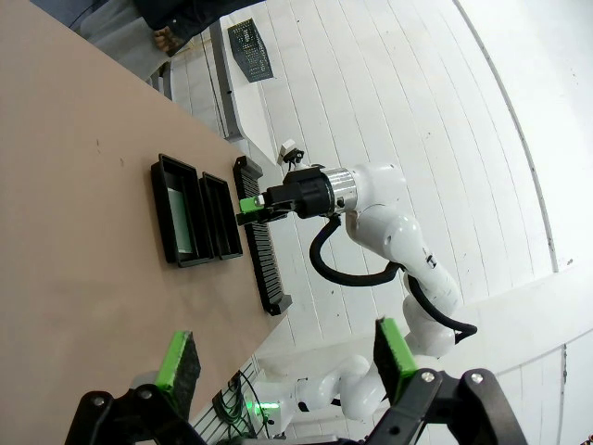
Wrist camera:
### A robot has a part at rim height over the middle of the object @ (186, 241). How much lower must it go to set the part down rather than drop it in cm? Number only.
3

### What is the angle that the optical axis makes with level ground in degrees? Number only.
9

